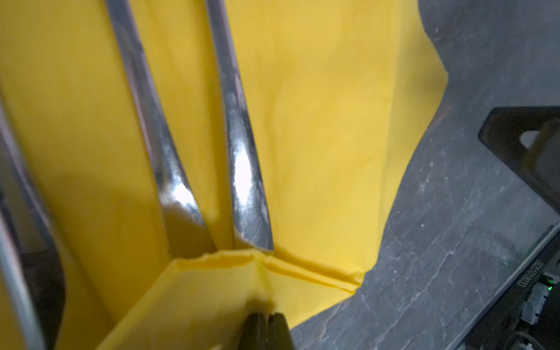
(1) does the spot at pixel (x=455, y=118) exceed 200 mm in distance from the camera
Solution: No.
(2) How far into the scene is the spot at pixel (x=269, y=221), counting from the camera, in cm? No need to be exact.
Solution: Looks like 9 cm.
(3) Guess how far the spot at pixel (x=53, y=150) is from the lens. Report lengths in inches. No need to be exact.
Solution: It's roughly 2 in from the lens.
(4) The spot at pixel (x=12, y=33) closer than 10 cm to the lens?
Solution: Yes.
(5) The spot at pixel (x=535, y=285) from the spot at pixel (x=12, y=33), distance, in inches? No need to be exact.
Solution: approx 14 in
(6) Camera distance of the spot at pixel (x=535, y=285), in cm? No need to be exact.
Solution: Looks like 26 cm.
